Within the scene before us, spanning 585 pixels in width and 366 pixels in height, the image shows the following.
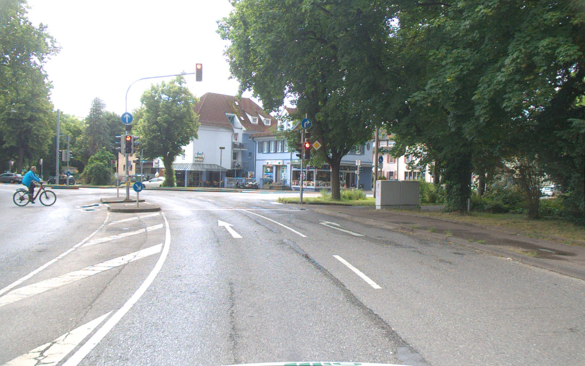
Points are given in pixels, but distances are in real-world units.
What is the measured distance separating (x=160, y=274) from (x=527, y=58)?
838 centimetres

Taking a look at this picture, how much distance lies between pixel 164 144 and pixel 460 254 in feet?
152

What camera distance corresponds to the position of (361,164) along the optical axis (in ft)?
220

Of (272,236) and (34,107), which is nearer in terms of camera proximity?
(272,236)

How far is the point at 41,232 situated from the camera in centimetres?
1310

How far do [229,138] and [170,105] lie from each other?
26229 mm

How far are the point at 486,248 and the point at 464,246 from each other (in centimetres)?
72

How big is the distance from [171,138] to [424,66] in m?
40.1

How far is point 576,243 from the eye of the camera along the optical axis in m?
10.8

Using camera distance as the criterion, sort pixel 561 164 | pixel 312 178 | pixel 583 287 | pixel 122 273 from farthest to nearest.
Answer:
1. pixel 312 178
2. pixel 561 164
3. pixel 122 273
4. pixel 583 287

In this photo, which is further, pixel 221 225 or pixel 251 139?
pixel 251 139

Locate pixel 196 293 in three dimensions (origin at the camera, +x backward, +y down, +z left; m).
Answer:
(-6.59, 1.45, 1.35)

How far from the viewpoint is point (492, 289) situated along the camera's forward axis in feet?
22.2

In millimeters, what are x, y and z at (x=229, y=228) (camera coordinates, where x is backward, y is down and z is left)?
(-14317, 1355, 1983)

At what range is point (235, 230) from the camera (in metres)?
13.9

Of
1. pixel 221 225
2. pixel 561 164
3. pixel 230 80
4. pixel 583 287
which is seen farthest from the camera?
pixel 230 80

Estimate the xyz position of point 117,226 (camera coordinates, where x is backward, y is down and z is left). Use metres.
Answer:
(-14.98, 1.34, 5.47)

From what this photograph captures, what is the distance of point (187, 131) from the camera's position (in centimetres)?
5470

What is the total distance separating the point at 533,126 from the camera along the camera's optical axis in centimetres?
1355

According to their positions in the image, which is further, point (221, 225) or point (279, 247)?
point (221, 225)

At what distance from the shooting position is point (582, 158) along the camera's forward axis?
11.3 metres

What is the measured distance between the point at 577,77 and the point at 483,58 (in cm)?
287

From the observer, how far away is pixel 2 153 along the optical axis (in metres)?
79.2
